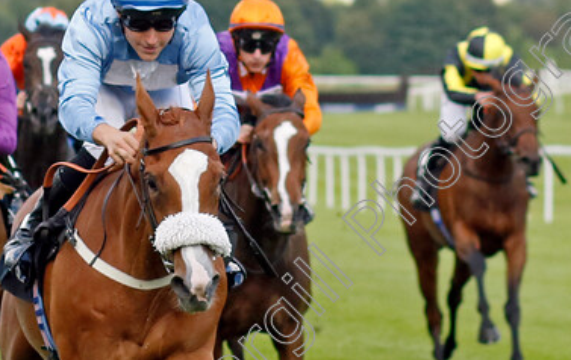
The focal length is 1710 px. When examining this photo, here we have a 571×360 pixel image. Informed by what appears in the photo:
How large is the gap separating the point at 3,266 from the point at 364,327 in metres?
9.31

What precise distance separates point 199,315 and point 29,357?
1.17 m

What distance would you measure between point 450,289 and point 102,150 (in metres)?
7.58

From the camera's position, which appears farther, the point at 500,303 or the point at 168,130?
the point at 500,303

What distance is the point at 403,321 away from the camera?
15.7m

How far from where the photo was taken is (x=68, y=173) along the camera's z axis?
20.2 feet

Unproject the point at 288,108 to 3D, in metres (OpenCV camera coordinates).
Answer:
(0.01, -0.33, 7.97)

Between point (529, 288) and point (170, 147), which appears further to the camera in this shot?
point (529, 288)

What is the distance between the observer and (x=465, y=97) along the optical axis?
12728mm

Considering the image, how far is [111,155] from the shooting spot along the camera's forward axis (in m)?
5.53

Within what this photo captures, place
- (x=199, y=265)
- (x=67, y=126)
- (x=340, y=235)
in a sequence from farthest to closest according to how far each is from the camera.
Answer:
(x=340, y=235) > (x=67, y=126) > (x=199, y=265)

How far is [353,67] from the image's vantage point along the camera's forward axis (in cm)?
6364

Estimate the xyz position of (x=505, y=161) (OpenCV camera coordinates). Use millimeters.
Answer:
(1593, -135, 12566)

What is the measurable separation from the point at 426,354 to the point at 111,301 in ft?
27.5

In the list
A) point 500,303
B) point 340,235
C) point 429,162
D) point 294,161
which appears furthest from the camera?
point 340,235

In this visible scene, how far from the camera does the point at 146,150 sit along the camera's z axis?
522 cm

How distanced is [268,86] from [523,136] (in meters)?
3.65

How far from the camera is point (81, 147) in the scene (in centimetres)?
664

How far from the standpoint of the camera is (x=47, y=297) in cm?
593

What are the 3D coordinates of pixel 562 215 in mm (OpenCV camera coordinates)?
(4150, 539, 25951)

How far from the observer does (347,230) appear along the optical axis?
78.9 feet

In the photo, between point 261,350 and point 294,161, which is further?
point 261,350

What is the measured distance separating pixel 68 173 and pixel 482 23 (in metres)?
55.5
